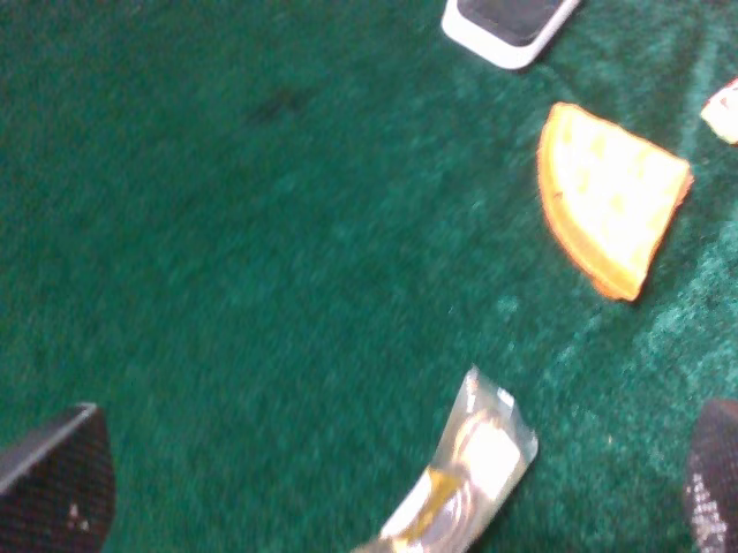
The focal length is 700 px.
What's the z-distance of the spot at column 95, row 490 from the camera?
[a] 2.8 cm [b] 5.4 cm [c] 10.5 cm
c
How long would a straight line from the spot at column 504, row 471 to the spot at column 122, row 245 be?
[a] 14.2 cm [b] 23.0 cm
b
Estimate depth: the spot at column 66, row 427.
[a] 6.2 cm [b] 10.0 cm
b
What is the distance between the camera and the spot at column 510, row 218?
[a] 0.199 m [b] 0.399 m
b
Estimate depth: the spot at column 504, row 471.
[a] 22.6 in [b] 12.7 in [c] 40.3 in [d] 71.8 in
b
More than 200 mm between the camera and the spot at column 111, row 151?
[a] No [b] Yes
b
